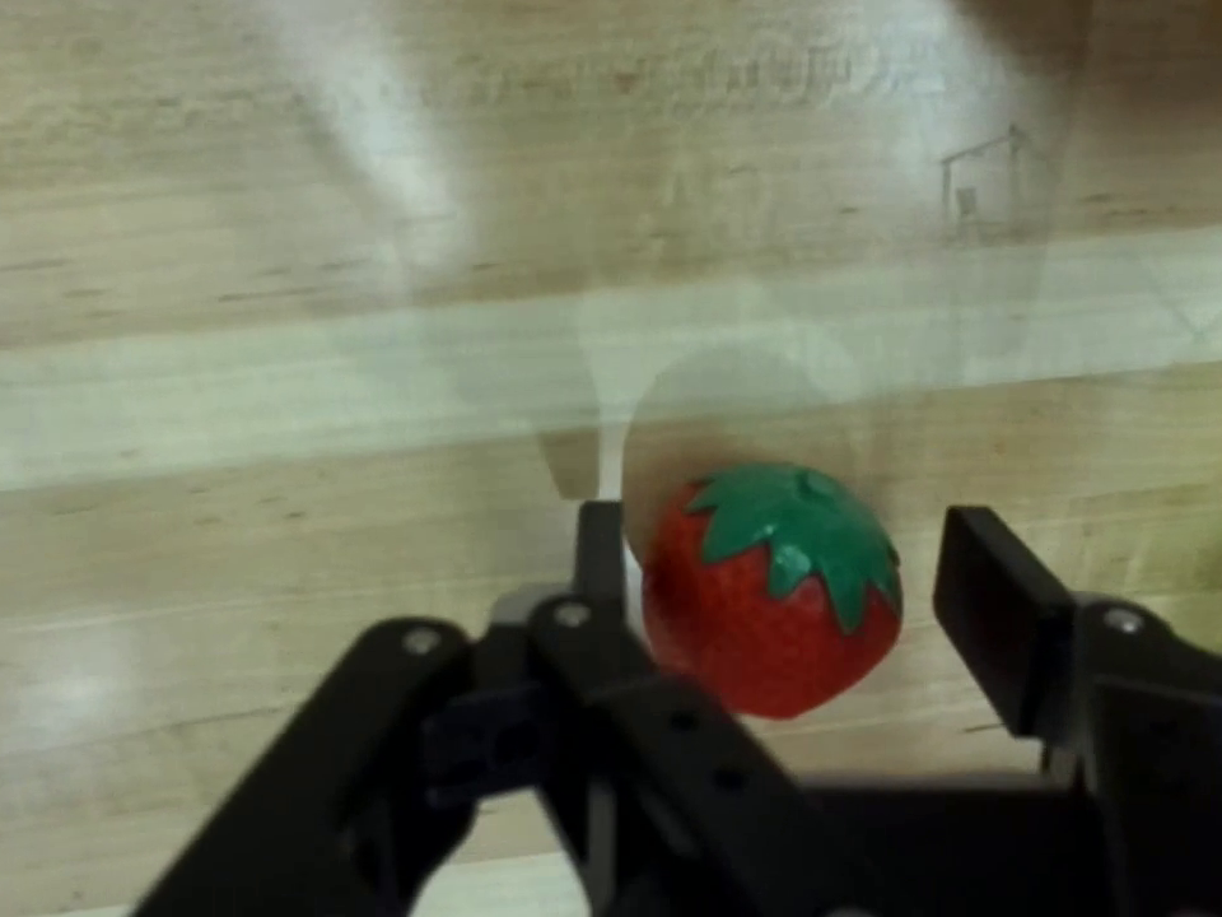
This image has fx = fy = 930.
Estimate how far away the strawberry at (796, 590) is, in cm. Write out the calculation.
Actual size ≈ 4.3 cm
Endpoints: (644, 590), (900, 590)
Apparent size = 900 − 644 = 256 px
Distance = focal length × actual size ÷ apparent size = 930 × 4.3 ÷ 256 = 15.6 cm
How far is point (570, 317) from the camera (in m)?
0.167
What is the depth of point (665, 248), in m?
0.164
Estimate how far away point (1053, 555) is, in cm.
19.7
